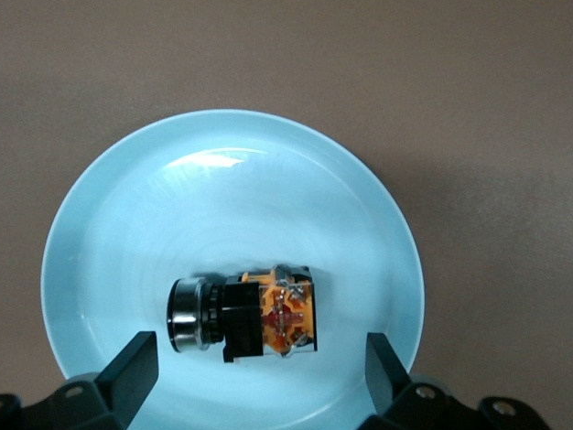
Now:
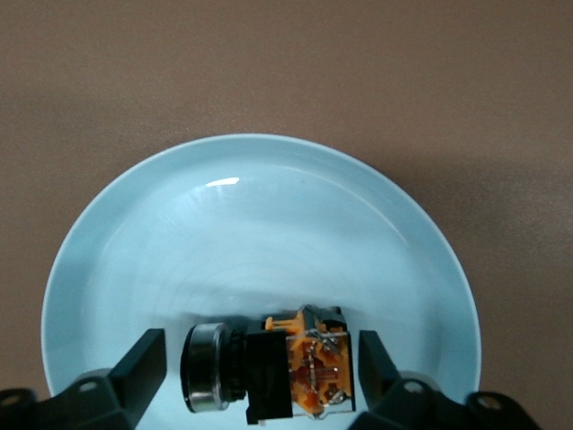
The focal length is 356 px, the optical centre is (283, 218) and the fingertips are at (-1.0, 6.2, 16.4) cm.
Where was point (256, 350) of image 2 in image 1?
[232, 300]
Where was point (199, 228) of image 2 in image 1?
[185, 194]
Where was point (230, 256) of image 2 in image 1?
[212, 220]
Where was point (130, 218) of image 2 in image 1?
[122, 183]
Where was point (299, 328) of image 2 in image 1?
[271, 281]
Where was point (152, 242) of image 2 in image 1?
[142, 206]
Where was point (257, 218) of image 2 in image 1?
[238, 187]
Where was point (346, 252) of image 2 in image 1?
[315, 219]
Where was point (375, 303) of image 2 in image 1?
[339, 265]
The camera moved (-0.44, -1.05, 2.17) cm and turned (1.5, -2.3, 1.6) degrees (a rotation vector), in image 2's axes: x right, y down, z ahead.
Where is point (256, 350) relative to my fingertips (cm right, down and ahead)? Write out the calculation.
Same point in image 1: (232, 300)
Lens distortion: small
Corrected for the turn = (232, 300) rotated by (-1.5, 2.3, -1.6) degrees = (249, 311)
Disparity in y = 311 - 350 = -39 px
Pixels from centre = 311 - 218 = 93 px
Depth = (focal length × move down - pixels from centre × move ahead) / disparity = (356 × (-1.05) - 93 × 2.17) / (-39) = (-373.8 - 201.81) / (-39) = -575.61 / (-39) = 14.8 cm
Right of the camera = (x - centre x) × depth / focal length = (256 - 283) × 14.8 / 356 = -1.1 cm
Down from the camera = (y - centre y) × depth / focal length = (350 - 218) × 14.8 / 356 = 5.5 cm
From the fingertips = (right, down, depth) - fingertips = (-1.1, 5.5, 14.8) - (-1.0, 6.2, 16.4) = (-0.1, -0.7, -1.6) cm
If I closed now, would that point be between the fingertips? yes
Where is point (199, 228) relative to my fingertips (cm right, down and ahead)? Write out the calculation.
Same point in image 1: (185, 194)
Lens distortion: small
Corrected for the turn = (185, 194) rotated by (-1.5, 2.3, -1.6) degrees = (200, 206)
Disparity in y = 206 - 228 = -22 px
Pixels from centre = 206 - 218 = -12 px
Depth = (focal length × move down - pixels from centre × move ahead) / disparity = (356 × (-1.05) - (-12) × 2.17) / (-22) = (-373.8 - (-26.04)) / (-22) = -347.76 / (-22) = 15.8 cm
Right of the camera = (x - centre x) × depth / focal length = (199 - 283) × 15.8 / 356 = -3.7 cm
Down from the camera = (y - centre y) × depth / focal length = (228 - 218) × 15.8 / 356 = 0.4 cm
From the fingertips = (right, down, depth) - fingertips = (-3.7, 0.4, 15.8) - (-1.0, 6.2, 16.4) = (-2.7, -5.8, -0.6) cm
If I closed now, would that point be between the fingertips? no
